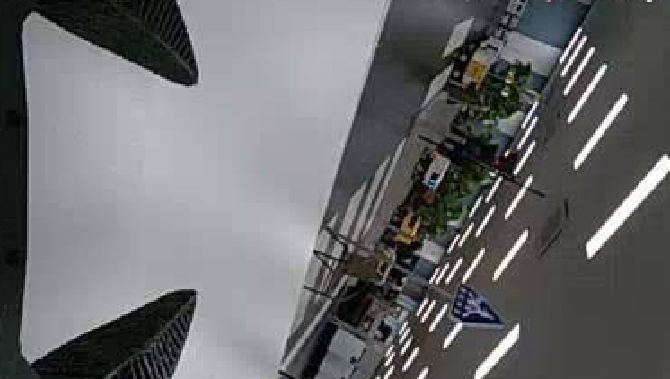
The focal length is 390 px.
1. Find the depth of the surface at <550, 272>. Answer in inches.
About 193.7 inches.
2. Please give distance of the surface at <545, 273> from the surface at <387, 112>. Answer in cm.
approx 306.1 centimeters
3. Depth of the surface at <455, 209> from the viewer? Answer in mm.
9881 millimeters.
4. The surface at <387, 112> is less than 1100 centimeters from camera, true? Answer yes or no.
yes
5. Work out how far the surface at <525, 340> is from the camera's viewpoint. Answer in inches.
Its depth is about 185.9 inches.
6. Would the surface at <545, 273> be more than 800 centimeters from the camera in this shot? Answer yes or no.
no
